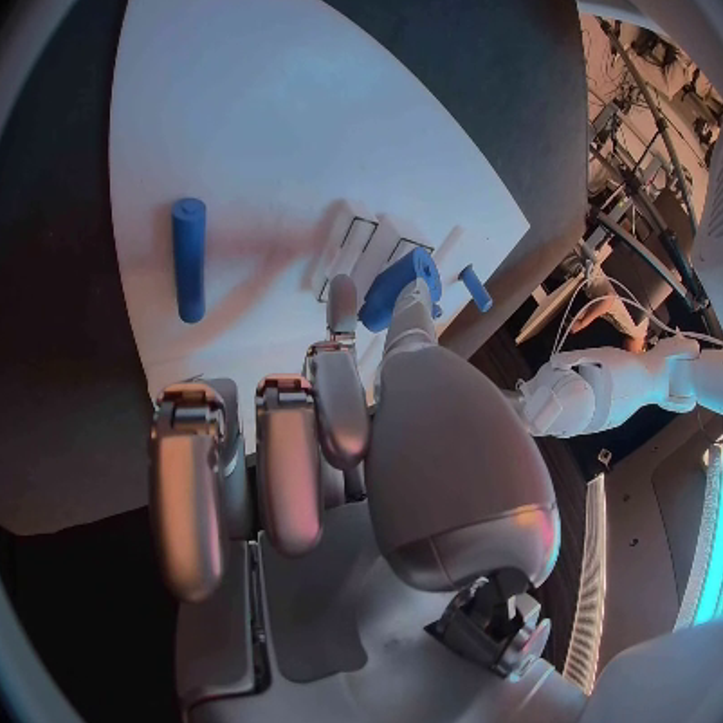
The camera is separated from the surface at (404, 258) by 14.6 centimetres.
When the surface at (572, 480) and the surface at (503, 242) are compared by camera distance, the farther is the surface at (572, 480).
Relative to the camera, the surface at (419, 164) sits at a depth of 12.6 centimetres.
